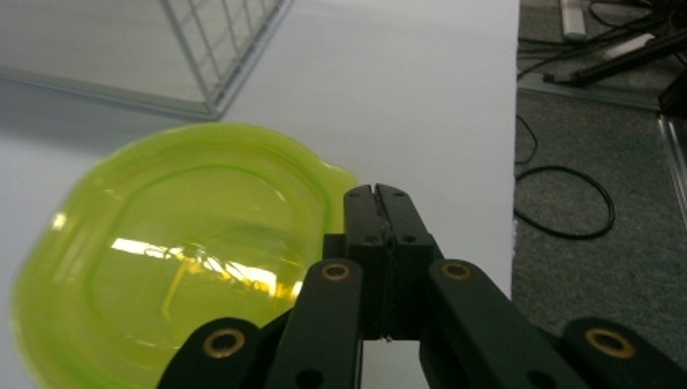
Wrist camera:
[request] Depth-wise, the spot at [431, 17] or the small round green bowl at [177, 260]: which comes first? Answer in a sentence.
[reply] That's the small round green bowl at [177, 260].
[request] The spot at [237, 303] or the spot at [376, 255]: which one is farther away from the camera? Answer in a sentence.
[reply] The more distant is the spot at [237, 303].
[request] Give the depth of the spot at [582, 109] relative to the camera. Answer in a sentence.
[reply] It's about 104.6 cm away.
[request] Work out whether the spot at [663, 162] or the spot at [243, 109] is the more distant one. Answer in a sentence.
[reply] The spot at [663, 162] sits farther back.
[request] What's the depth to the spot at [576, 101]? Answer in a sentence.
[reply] It's about 106.1 cm away.
